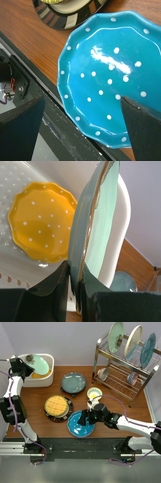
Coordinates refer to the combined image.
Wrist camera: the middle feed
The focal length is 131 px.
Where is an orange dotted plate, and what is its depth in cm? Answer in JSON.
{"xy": [39, 224], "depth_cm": 30.9}
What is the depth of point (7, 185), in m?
0.279
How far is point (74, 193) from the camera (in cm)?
35.9
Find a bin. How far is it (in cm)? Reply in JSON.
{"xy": [121, 228], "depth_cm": 30.2}
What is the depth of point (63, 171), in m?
0.307
